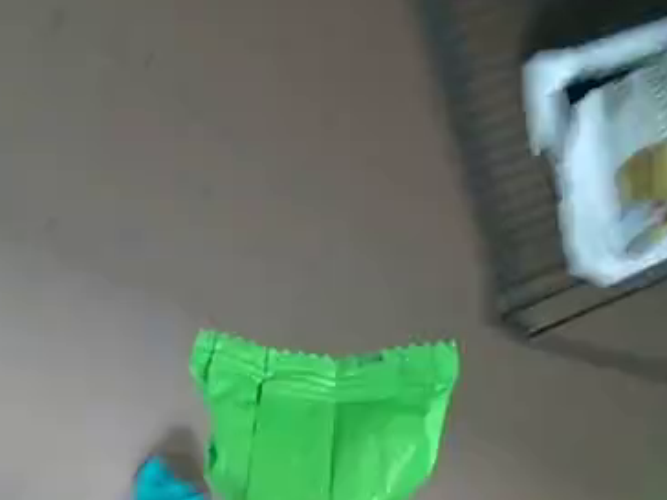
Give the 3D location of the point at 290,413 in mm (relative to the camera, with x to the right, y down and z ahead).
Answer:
(-8, 31, 132)

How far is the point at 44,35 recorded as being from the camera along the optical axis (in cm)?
43.6

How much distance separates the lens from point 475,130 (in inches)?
19.65

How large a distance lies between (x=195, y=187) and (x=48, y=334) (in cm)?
13.6

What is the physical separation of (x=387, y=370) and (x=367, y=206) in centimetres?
36.2

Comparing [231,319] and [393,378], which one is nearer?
[393,378]

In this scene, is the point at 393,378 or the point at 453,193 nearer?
the point at 393,378

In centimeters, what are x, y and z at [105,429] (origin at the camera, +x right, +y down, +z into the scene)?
(-15.7, 12.4, 48.3)

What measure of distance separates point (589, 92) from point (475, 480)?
30.3 cm

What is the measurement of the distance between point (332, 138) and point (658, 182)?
0.219 meters

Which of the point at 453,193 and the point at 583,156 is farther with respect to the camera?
the point at 453,193

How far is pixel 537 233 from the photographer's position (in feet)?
1.710

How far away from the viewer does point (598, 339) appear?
1.804 ft

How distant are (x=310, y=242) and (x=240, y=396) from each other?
0.356 metres

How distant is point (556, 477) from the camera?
1.853 ft

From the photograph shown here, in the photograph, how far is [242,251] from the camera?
18.96 inches

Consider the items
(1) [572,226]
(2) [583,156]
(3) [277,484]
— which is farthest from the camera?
(1) [572,226]

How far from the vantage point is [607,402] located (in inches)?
22.11

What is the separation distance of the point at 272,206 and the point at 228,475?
0.358 meters

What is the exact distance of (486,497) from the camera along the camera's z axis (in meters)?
0.554

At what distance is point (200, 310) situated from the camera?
1.583ft

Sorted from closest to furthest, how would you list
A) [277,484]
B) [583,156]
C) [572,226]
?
1. [277,484]
2. [583,156]
3. [572,226]

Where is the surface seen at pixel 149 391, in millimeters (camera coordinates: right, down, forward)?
(-127, 97, 484)
